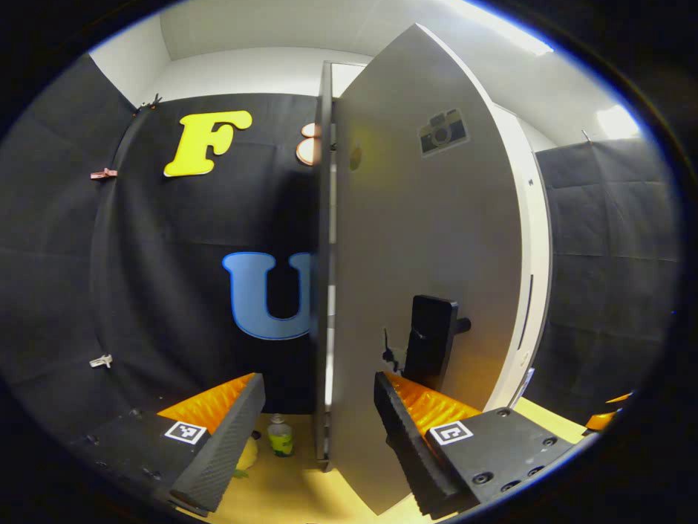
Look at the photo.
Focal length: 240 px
Do you think the point at (282, 105) or the point at (183, 256) is closer to the camera? Reply in plain English. Answer: It's the point at (183, 256).
Do you think the point at (221, 116) or the point at (144, 342) is closer to the camera? Reply in plain English. Answer: It's the point at (144, 342).
Tell me the distance from the camera to the point at (224, 199). Roughly is fine. Reply in plain English. Answer: That's 0.60 m.
